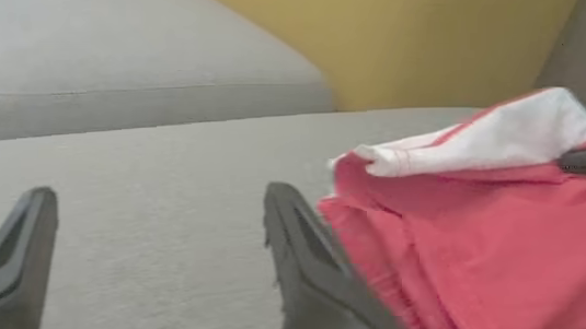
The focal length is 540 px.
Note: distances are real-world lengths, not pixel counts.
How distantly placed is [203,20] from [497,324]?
0.711 metres

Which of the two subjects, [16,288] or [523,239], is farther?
[523,239]

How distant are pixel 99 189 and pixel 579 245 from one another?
0.261 m

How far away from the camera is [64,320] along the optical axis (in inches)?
9.33

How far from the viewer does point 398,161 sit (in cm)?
28.3

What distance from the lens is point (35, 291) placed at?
0.079 meters

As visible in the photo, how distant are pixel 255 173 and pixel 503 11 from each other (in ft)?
1.809

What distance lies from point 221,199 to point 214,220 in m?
0.026

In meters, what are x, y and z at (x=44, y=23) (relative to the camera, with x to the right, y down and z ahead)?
(-0.333, -0.194, 0.670)

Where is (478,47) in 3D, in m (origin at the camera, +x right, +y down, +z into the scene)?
(0.249, -0.164, 0.821)

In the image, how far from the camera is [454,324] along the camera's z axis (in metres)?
0.252

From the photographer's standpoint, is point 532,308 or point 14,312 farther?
point 532,308

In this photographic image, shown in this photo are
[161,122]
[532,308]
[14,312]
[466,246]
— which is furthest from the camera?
[161,122]

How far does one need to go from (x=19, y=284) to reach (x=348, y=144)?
1.428ft

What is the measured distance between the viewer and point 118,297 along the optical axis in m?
0.259

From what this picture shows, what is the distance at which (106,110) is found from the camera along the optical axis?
604 mm

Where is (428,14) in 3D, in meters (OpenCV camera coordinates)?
(0.175, -0.201, 0.774)

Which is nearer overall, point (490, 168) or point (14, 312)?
point (14, 312)

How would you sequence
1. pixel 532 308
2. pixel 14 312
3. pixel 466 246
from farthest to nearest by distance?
pixel 466 246 → pixel 532 308 → pixel 14 312

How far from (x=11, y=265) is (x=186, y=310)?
19.8cm

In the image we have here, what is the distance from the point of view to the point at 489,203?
29.0 centimetres

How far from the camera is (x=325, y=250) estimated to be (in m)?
0.091

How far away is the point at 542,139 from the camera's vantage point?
0.316 m
